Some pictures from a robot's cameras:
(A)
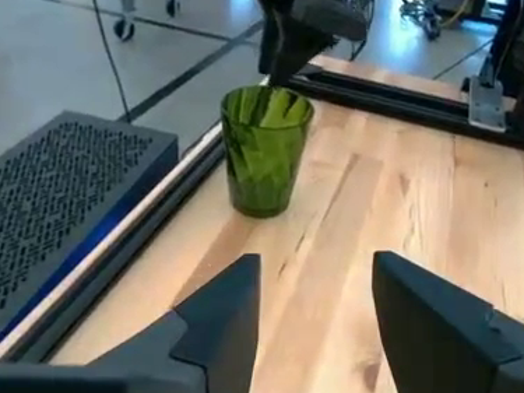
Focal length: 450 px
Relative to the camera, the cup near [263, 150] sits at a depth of 43cm.
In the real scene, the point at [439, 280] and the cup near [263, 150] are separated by 35cm, point to point.
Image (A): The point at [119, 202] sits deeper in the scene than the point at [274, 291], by 31cm.
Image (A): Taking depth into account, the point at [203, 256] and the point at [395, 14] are 377cm apart.
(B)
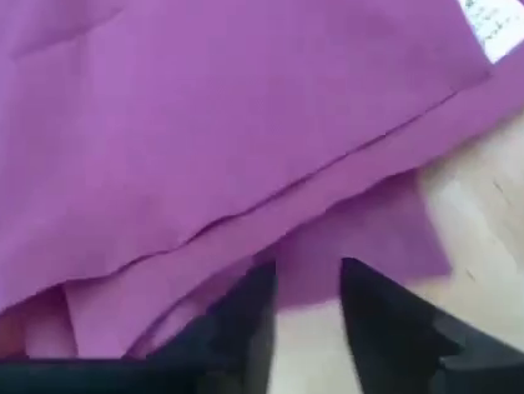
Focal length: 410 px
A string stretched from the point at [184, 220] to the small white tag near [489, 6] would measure 12cm.
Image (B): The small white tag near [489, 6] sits 12cm from the camera.
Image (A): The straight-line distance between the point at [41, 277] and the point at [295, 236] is 35cm.
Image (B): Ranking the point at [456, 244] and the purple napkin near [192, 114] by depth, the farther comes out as the purple napkin near [192, 114].
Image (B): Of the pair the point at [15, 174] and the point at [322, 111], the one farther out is the point at [15, 174].
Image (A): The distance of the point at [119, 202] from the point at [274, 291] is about 39cm.
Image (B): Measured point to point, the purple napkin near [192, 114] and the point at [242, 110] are 2cm apart.
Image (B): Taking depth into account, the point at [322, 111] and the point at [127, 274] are 9cm apart.
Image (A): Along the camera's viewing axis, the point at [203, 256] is 44cm out.
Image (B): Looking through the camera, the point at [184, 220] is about 14cm away.
